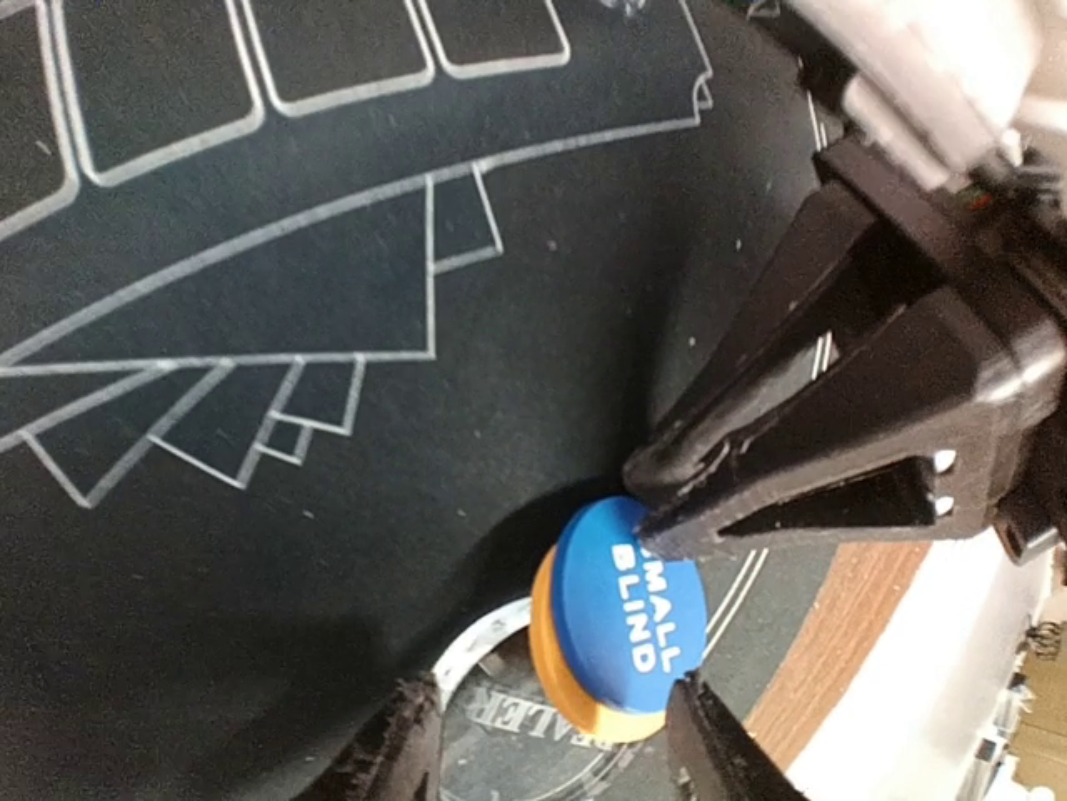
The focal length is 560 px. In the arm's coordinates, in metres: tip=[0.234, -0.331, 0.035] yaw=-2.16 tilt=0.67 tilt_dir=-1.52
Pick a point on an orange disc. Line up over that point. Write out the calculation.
Orange disc: pixel (594, 718)
Spot straight below the gripper: (536, 689)
Gap right in the image ≈ 0.009 m
Gap up in the image ≈ -0.007 m
Image right, in the arm's axes = (cos(yaw), sin(yaw)) = (cos(-2.16), sin(-2.16)) = (-0.556, -0.831)
Image up, in the arm's axes = (-sin(yaw), cos(yaw)) = (0.831, -0.556)
Move = gap right × image right + gap up × image up = 0.009 × (-0.556, -0.831) + (-0.007) × (0.831, -0.556) = (-0.011, -0.004) m
Target = tip + move = (0.234, -0.331) + (-0.011, -0.004) = (0.223, -0.335) m
Length of the move = √((-0.011)² + (-0.004)²) = 0.012 m
Lined up before the move (within 0.02 m)? 0.012 < 0.02, so yes
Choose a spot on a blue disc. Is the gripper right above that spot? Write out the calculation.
Blue disc: pixel (627, 608)
Spot straight below the gripper: (536, 689)
Gap right in the image ≈ 0.022 m
Gap up in the image ≈ 0.011 m
Image right, in the arm's axes = (cos(yaw), sin(yaw)) = (cos(-2.16), sin(-2.16)) = (-0.556, -0.831)
Image up, in the arm's axes = (-sin(yaw), cos(yaw)) = (0.831, -0.556)
Move = gap right × image right + gap up × image up = 0.022 × (-0.556, -0.831) + 0.011 × (0.831, -0.556) = (-0.003, -0.024) m
Target = tip + move = (0.234, -0.331) + (-0.003, -0.024) = (0.231, -0.355) m
Length of the move = √((-0.003)² + (-0.024)²) = 0.024 m
Lined up (within 0.02 m)? 0.024 ≥ 0.02, so no
